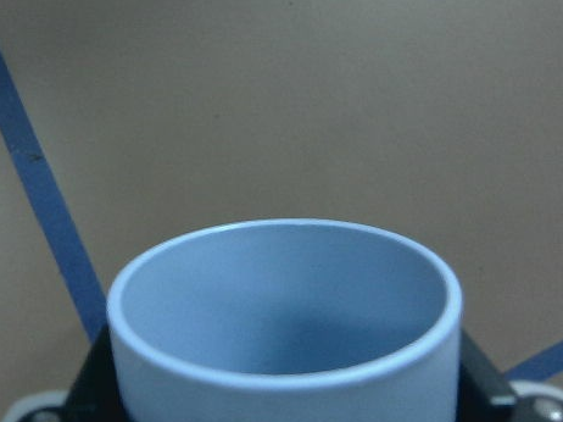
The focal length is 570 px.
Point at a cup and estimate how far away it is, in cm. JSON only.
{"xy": [273, 323], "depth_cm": 15.7}
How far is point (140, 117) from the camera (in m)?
0.196
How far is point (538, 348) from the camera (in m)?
0.209
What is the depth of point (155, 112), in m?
0.197
